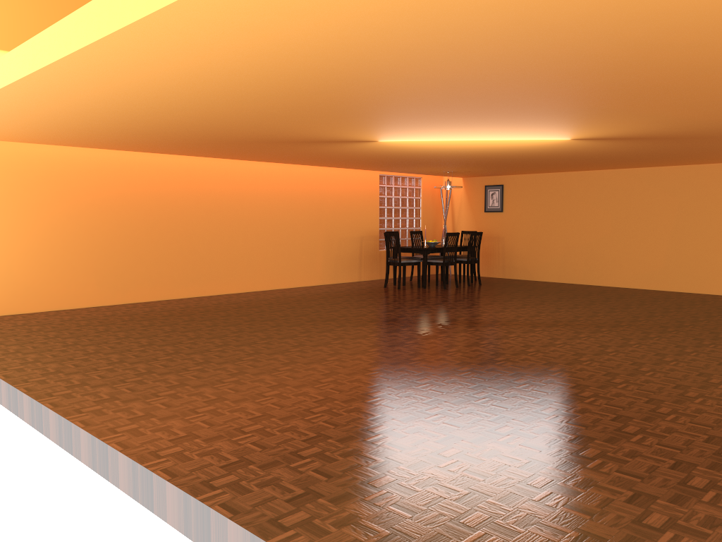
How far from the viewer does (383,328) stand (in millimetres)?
5656

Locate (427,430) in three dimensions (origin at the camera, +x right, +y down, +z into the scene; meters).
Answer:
(0.31, 0.75, 2.92)

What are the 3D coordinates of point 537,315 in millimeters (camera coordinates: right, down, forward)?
(1813, 459, 6417)

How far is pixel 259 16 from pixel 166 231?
18.7 feet

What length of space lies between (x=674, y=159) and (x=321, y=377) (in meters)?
5.90

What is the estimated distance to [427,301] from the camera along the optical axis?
296 inches

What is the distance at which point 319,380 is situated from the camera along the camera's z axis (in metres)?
3.84

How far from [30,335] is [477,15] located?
4.66 m

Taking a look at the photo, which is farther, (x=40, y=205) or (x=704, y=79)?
(x=40, y=205)

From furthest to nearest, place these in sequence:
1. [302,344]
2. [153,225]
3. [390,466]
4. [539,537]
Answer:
[153,225] > [302,344] > [390,466] > [539,537]

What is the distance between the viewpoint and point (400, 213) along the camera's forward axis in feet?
34.6

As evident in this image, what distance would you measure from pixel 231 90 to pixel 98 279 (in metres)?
4.26

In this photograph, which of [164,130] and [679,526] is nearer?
[679,526]

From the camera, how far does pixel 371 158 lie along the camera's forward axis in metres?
7.53

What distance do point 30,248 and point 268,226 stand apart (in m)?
3.07

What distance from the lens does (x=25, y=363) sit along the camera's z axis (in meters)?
4.28

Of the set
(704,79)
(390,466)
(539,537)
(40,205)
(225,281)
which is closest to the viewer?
(539,537)

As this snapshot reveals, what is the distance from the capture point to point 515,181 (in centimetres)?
1026

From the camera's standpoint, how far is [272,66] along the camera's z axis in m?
3.01

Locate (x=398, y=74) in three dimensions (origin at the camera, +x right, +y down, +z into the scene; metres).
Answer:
(0.19, -1.00, 3.17)

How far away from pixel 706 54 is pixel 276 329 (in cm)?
394

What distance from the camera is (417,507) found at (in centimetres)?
214

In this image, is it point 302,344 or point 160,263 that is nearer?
point 302,344
